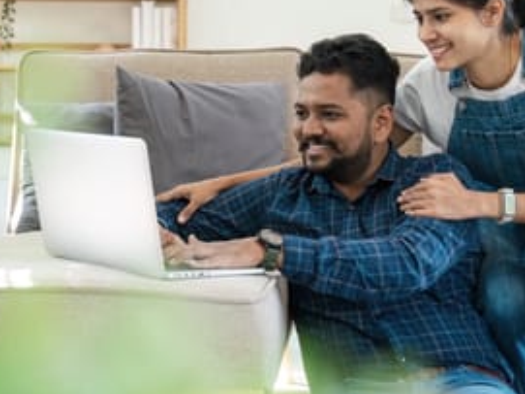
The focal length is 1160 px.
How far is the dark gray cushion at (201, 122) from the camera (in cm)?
241.0
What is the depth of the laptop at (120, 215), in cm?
150.6
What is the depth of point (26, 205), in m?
2.477
